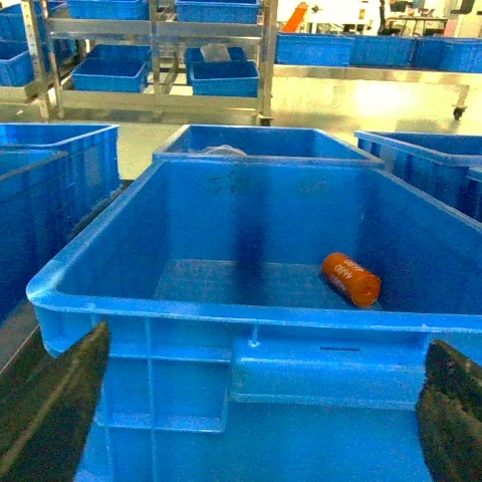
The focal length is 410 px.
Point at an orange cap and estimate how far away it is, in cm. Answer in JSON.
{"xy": [350, 278], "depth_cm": 50.4}
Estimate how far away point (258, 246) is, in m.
0.605
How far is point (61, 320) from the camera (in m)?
0.200
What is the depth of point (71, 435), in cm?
8.2
